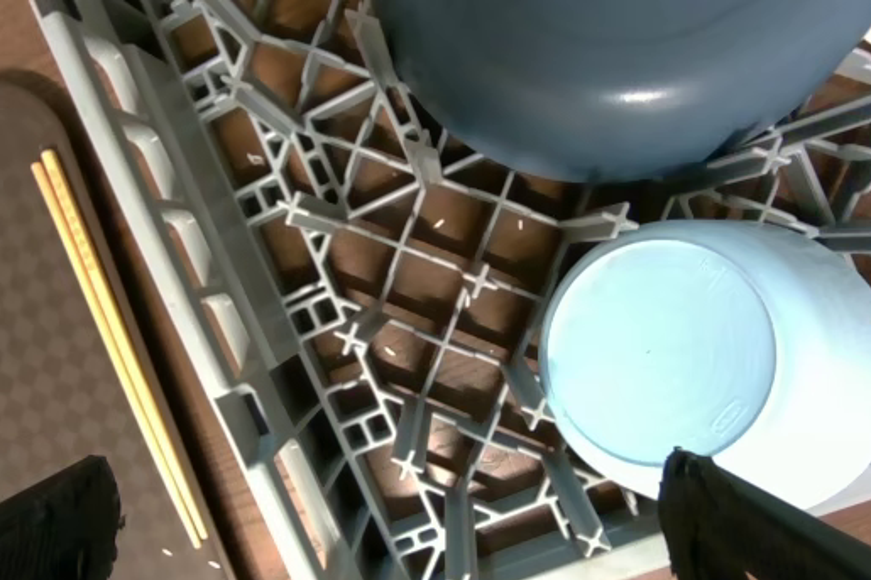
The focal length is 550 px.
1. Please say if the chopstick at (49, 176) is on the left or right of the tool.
Should be left.
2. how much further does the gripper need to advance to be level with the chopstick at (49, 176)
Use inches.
Around 9.4 inches to go.
